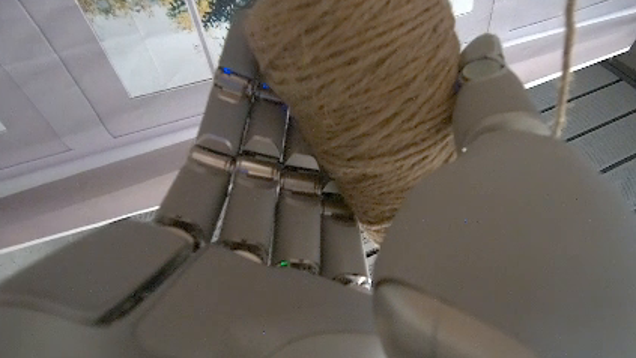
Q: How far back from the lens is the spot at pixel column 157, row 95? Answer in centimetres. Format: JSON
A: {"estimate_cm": 51}
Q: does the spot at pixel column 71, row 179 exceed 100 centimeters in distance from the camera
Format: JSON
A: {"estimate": false}
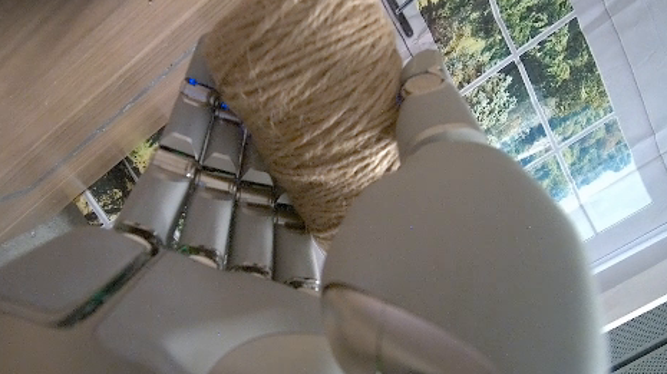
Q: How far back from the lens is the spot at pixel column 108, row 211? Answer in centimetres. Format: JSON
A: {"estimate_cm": 61}
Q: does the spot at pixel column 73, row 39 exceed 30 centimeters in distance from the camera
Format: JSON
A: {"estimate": false}
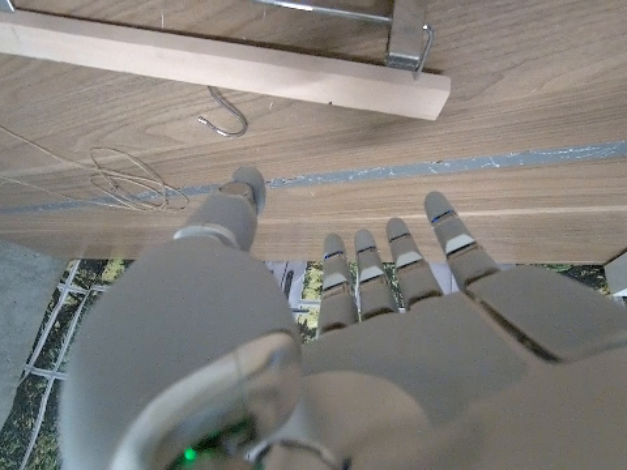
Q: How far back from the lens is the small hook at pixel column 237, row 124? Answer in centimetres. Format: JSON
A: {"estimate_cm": 29}
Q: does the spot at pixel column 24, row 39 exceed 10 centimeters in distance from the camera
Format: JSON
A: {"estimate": true}
